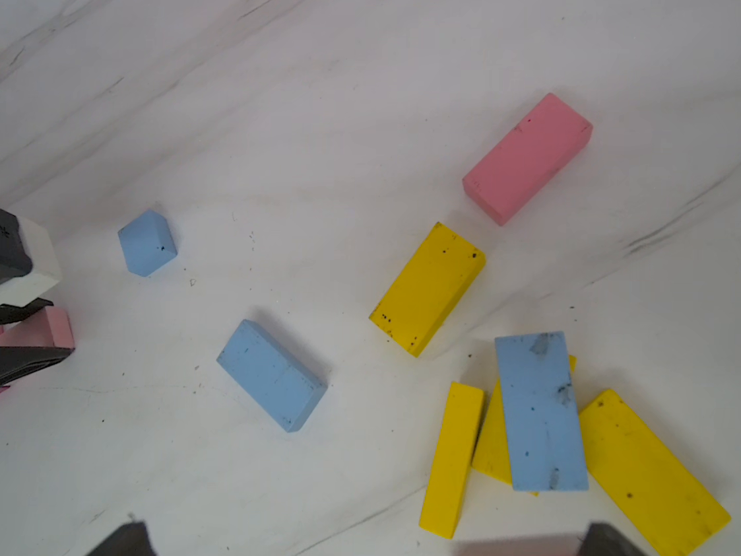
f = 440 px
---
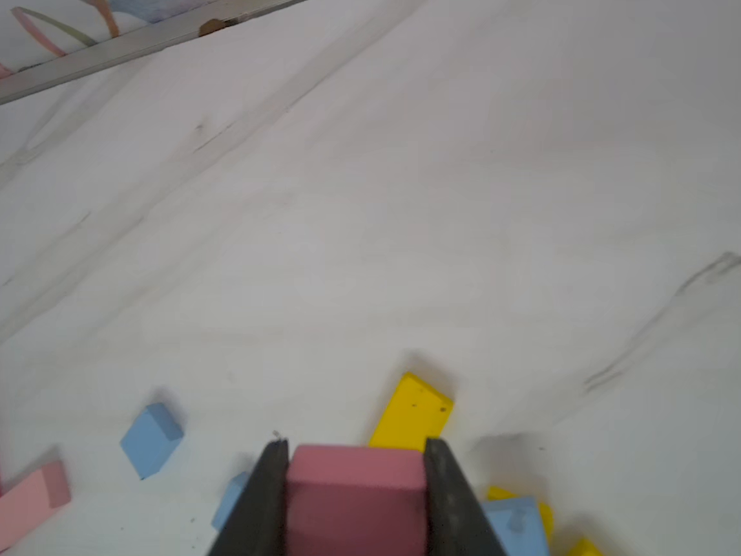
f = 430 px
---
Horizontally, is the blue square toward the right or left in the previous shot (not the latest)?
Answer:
Left.
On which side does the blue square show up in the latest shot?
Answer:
Left.
